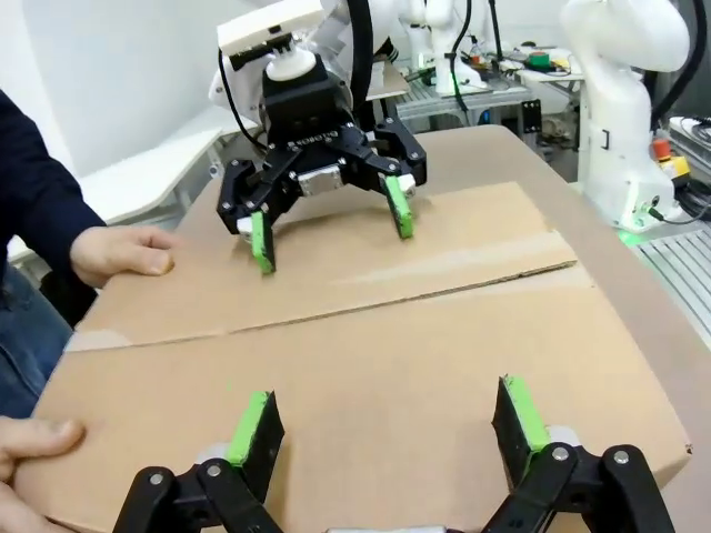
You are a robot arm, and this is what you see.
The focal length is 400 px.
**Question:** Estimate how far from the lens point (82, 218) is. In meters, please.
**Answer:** 0.332

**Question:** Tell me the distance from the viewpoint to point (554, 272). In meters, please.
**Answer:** 0.207

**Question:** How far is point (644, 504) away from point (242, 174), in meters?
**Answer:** 0.305

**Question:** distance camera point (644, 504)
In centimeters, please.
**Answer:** 6.6

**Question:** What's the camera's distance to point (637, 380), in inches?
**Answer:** 5.6

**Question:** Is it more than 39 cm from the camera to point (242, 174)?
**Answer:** no

